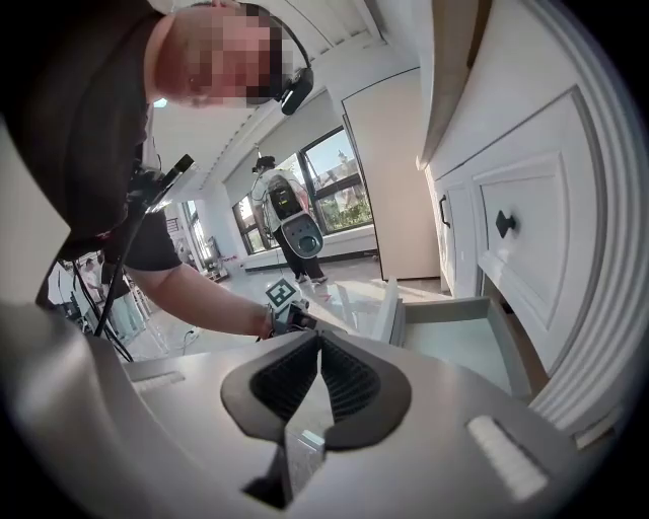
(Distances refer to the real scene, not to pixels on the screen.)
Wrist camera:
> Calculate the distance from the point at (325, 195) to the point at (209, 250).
~485.2 cm.
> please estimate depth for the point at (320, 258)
~256.4 cm.
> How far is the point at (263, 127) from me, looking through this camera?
~231.8 cm.
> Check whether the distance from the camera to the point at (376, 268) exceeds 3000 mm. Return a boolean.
False
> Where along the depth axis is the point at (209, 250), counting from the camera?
~488.2 cm.
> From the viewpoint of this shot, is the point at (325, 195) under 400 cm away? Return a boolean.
True
